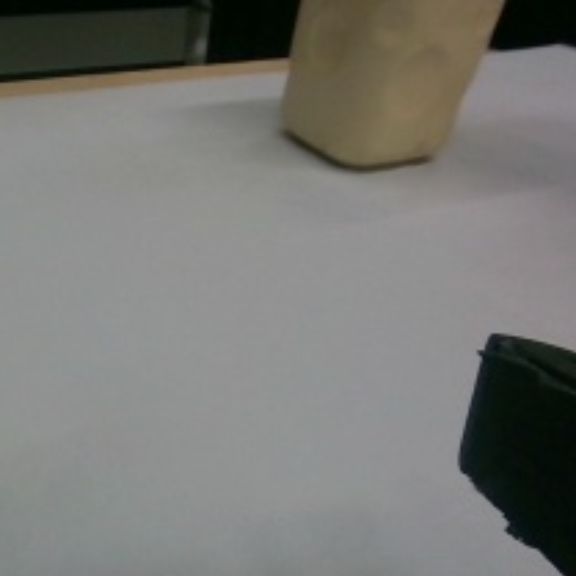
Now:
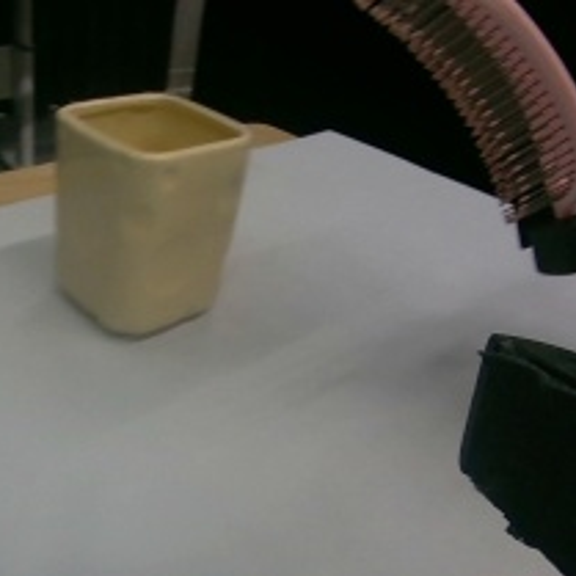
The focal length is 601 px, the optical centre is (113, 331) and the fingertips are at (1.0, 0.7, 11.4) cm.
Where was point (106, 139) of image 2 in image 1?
out of view
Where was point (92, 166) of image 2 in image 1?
out of view
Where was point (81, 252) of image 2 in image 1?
[314, 82]
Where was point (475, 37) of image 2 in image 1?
out of view
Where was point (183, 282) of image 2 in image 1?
[424, 107]
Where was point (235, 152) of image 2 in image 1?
out of view
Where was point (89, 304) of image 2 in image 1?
[315, 140]
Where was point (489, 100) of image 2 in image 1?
out of view
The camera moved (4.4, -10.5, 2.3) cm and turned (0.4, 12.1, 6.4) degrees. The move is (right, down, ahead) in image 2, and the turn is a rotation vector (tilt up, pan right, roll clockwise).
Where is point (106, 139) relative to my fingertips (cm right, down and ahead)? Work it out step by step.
In image 1: out of view, so can't triangulate
Depth ~ 28.5 cm
Right of the camera = (x - centre x) * depth / focal length = (106 - 113) * 28.5 / 601 = -0.3 cm
Down from the camera = (y - centre y) * depth / focal length = (139 - 331) * 28.5 / 601 = -9.1 cm
Offset = (right, down, depth) - fingertips = (-0.3, -9.1, 28.5) - (1.0, 0.7, 11.4) = (-1.3, -9.8, 17.1) cm
Would the fingertips close on that exact spot? no
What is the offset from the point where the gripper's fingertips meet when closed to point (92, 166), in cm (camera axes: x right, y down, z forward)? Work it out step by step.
In image 1: out of view, so can't triangulate
Depth ~ 29.5 cm
Right of the camera = (x - centre x) * depth / focal length = (92 - 113) * 29.5 / 601 = -1.0 cm
Down from the camera = (y - centre y) * depth / focal length = (166 - 331) * 29.5 / 601 = -8.1 cm
Offset = (right, down, depth) - fingertips = (-1.0, -8.1, 29.5) - (1.0, 0.7, 11.4) = (-2.0, -8.8, 18.1) cm
Would the fingertips close on that exact spot? no
